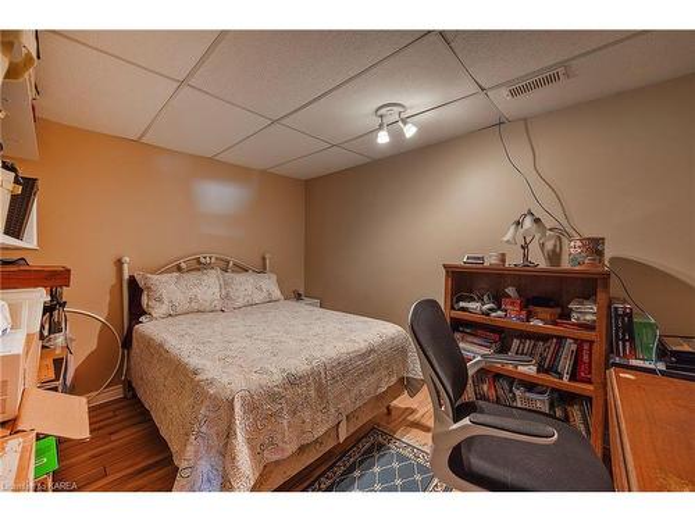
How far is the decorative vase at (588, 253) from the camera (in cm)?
161.0
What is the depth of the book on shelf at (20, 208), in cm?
122.5
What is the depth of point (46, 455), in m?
0.960
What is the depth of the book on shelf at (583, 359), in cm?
159.3
